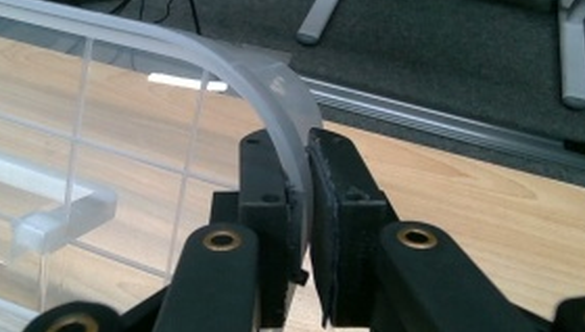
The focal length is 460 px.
Identify whichever of the point at (469, 216) and the point at (504, 1) lies farther from the camera.
a: the point at (469, 216)
b: the point at (504, 1)
Answer: b
Compute the depth of the point at (343, 214) in camera coordinates.
a: 4 centimetres
b: 2 centimetres
c: 8 centimetres
d: 1 centimetre
Answer: c
How far away does the point at (469, 117) sit from the point where this was shot?
a: 60 centimetres
b: 268 centimetres
c: 127 centimetres
Answer: c
From the camera, how far is the point at (291, 312)?
a: 30 centimetres
b: 42 centimetres
Answer: a
dist the point at (324, 40) to the point at (469, 117)?
a: 48 centimetres
b: 16 centimetres
c: 9 centimetres
d: 27 centimetres
Answer: a
Depth of the point at (579, 1) from the viewer?
a: 141 centimetres
b: 234 centimetres
c: 85 centimetres
Answer: a
Need depth of the point at (324, 40) from the camera.
a: 34 centimetres
b: 69 centimetres
c: 17 centimetres
d: 141 centimetres
Answer: d
